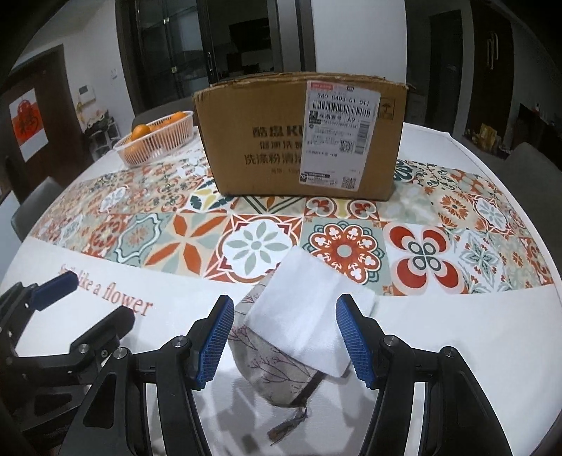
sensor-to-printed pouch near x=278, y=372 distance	13 cm.
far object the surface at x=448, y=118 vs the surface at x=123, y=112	The surface at x=448, y=118.
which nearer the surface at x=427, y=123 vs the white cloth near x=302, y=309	The white cloth near x=302, y=309.
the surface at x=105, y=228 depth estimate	28 cm.
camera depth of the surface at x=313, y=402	12 cm.
